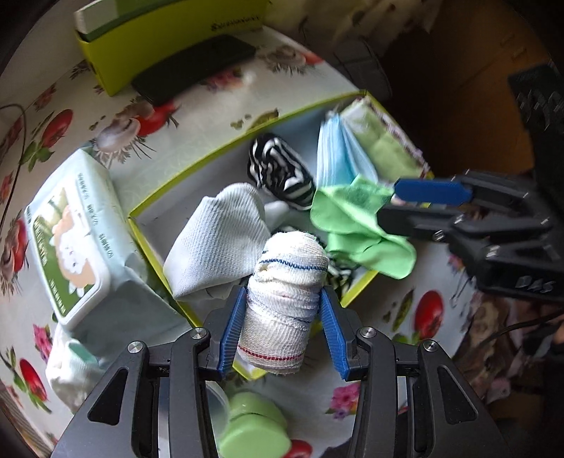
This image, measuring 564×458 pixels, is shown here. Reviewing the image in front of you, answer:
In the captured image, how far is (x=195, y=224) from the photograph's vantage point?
0.403 ft

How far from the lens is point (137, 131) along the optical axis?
17.2 centimetres

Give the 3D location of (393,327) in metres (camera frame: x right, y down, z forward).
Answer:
(0.125, 0.101, 0.201)

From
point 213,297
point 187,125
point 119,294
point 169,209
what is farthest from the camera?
point 187,125

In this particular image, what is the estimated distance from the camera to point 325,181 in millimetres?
171

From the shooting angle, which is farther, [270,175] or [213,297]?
[270,175]

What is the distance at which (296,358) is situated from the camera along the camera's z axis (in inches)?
4.05

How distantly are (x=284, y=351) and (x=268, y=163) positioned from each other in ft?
0.441

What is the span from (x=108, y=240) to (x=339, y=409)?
0.261 metres

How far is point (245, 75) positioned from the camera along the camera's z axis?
0.699 feet

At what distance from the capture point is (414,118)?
0.687 meters

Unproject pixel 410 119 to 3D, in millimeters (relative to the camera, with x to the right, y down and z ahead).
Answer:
(554, -503, 708)

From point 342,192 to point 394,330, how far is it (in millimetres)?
165

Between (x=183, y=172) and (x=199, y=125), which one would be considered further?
(x=199, y=125)

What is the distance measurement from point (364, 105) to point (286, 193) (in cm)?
13.9

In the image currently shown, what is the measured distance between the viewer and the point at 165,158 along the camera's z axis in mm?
176

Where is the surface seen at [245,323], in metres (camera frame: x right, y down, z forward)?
(-0.019, 0.046, 0.108)

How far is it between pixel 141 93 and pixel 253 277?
250 mm

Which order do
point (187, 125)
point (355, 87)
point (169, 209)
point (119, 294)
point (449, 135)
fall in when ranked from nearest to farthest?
point (119, 294), point (169, 209), point (187, 125), point (355, 87), point (449, 135)

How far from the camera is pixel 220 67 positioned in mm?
204

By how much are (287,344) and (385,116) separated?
23.7 cm

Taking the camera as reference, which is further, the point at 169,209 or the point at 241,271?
the point at 169,209

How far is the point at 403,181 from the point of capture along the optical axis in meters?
0.138
